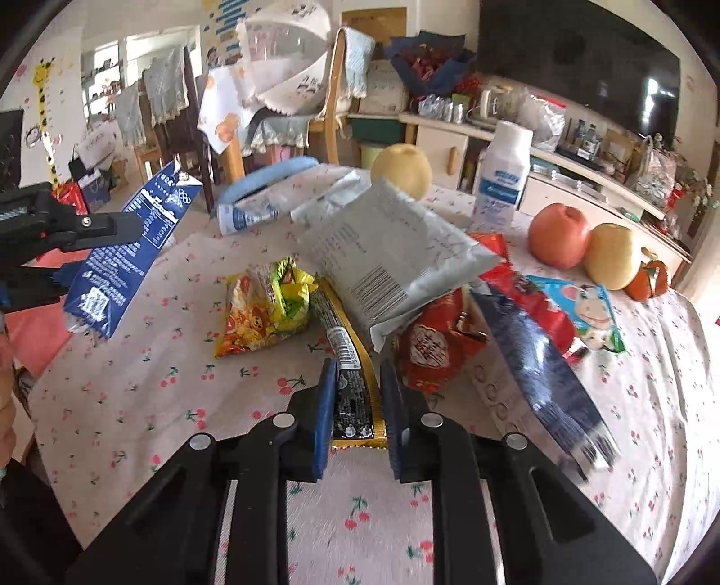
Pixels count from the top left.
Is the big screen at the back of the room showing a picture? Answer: No, the screen is dark.
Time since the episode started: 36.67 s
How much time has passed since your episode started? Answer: 36.67 s have passed since the episode started.
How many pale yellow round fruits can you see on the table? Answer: There are two pale yellow round fruits on the table.
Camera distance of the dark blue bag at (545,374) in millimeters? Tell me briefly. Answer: The camera is 111 mm from the dark blue bag at (545,374).
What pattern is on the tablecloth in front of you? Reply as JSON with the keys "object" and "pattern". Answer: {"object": "tablecloth", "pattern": "small red cherries with green leaves"}
